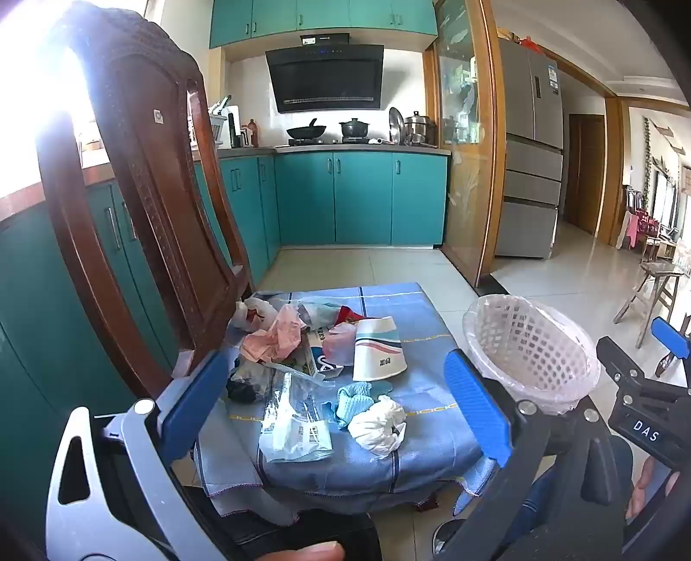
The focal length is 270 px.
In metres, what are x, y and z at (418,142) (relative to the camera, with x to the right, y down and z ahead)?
(0.678, -1.096, 1.874)

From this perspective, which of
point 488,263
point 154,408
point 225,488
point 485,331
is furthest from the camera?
point 488,263

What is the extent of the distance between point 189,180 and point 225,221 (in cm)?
15.0

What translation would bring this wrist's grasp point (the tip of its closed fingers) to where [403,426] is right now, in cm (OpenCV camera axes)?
(7.9, 13.5, 13.0)

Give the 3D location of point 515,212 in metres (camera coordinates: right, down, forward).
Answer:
(1.409, -0.505, 1.668)

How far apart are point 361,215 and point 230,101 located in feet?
5.448

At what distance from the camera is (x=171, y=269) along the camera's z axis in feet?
0.953

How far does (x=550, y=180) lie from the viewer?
151.1 centimetres

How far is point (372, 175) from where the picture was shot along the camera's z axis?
1.785 metres

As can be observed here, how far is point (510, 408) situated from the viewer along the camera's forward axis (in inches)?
2.55

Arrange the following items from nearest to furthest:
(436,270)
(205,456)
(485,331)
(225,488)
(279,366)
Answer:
1. (225,488)
2. (205,456)
3. (279,366)
4. (485,331)
5. (436,270)

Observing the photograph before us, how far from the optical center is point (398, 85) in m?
1.879

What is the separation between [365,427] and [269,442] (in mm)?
116

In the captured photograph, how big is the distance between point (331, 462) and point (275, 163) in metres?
1.869

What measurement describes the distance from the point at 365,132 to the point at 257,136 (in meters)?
0.966

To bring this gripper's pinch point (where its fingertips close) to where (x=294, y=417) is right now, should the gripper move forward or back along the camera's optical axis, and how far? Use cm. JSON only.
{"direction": "forward", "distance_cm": 16.4}

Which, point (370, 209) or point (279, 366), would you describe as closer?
point (279, 366)

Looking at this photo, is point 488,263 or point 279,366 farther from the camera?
point 488,263

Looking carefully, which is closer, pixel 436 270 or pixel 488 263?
pixel 488 263

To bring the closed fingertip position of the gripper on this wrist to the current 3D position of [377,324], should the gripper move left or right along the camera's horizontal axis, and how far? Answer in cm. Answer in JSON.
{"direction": "right", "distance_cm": 5.9}

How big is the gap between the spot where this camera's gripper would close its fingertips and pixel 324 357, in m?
0.276

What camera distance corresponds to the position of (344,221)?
1942 millimetres

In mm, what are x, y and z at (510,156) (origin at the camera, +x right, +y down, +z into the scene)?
(1286, -889, 1478)

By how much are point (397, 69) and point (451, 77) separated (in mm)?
640

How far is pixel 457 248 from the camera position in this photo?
1.725 m

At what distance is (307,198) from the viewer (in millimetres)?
1870

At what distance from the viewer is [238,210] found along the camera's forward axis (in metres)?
1.188
